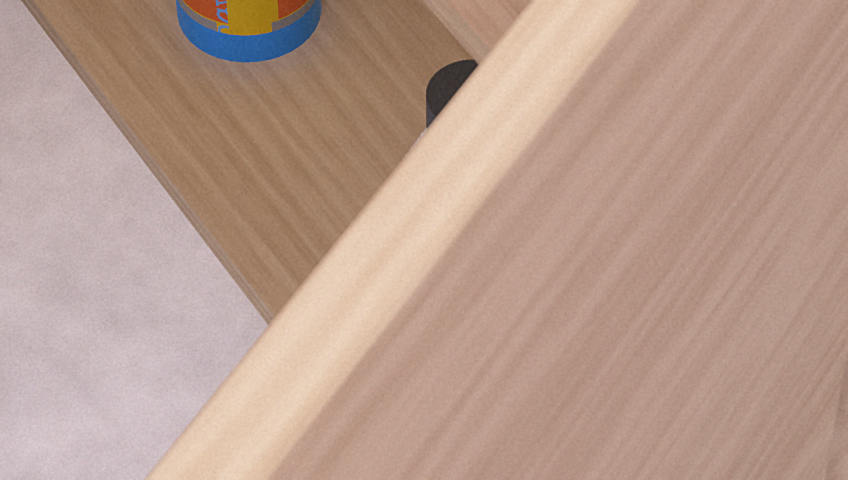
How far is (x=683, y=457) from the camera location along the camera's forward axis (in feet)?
1.99

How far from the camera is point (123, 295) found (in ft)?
3.58

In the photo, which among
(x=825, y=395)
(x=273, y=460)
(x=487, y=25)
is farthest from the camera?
(x=487, y=25)

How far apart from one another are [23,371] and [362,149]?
0.499 feet

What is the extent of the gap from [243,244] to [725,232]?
545 millimetres

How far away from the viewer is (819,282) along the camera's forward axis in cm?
64.9

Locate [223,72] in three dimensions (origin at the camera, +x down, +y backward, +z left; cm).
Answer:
(-6.3, -114.6, 7.6)

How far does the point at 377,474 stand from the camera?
0.44m

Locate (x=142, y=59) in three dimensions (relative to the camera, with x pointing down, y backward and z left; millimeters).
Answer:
(-69, -1150, 107)

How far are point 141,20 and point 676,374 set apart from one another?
0.62 meters

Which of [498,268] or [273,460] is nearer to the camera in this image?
[273,460]

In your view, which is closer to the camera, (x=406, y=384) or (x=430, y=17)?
(x=406, y=384)

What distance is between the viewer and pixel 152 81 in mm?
1143

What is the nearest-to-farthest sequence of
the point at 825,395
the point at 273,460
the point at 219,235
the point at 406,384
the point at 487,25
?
the point at 273,460 → the point at 406,384 → the point at 825,395 → the point at 487,25 → the point at 219,235

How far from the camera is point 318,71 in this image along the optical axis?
3.760ft

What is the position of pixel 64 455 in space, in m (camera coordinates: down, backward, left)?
(0.075, -1.047, 0.124)

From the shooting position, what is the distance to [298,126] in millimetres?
1128

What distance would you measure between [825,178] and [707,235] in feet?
0.23

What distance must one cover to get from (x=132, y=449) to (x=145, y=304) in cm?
6.4

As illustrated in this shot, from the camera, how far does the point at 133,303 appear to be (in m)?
1.09

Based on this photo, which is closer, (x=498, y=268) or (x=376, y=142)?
(x=498, y=268)

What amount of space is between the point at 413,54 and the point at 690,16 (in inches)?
26.35

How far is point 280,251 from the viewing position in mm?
1090
